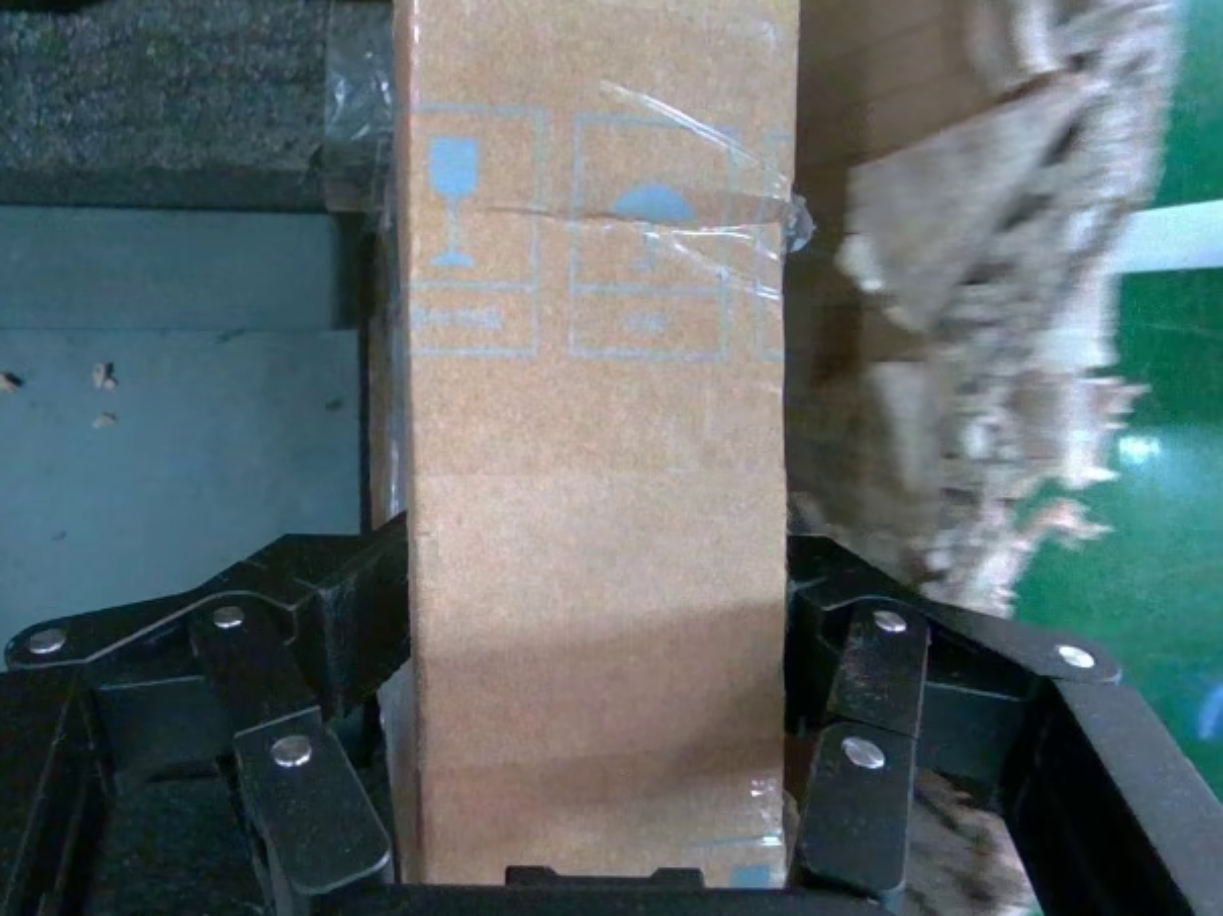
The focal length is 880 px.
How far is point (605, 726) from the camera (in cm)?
12.2
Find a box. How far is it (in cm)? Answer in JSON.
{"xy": [585, 441], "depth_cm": 11.9}
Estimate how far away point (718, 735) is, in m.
0.12
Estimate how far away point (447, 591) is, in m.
0.12
